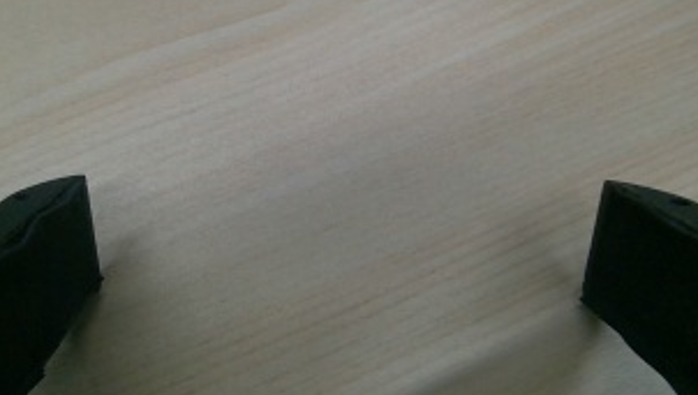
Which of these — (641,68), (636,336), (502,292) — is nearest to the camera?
(636,336)

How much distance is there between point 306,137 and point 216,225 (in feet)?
0.09

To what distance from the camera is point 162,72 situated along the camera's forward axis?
0.11 m

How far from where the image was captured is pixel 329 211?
0.10m

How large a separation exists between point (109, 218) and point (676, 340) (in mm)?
98

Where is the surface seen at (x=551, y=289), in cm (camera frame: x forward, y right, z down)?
(10.4, 3.9, 1.8)

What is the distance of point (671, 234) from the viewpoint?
0.246ft

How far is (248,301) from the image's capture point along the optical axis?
3.78 inches

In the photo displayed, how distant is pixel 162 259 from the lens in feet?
0.32

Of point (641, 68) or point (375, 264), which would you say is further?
point (641, 68)

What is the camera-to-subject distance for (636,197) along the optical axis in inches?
3.17

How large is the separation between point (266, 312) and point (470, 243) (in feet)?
0.14

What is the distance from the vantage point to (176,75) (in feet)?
0.36

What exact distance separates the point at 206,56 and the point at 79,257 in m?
0.06

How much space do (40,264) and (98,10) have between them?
0.08 metres

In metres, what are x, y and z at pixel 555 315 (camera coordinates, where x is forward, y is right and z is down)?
(0.102, 0.039, 0.022)

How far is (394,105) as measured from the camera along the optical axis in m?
0.12

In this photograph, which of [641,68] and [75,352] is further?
[641,68]

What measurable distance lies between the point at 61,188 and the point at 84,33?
5.7 centimetres

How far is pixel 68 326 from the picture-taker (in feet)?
0.24

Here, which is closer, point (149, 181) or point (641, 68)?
point (149, 181)

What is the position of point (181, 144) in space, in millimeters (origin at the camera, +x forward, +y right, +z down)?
(106, -37, -12)

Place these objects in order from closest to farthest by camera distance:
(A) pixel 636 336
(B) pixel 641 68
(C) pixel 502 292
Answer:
(A) pixel 636 336 → (C) pixel 502 292 → (B) pixel 641 68
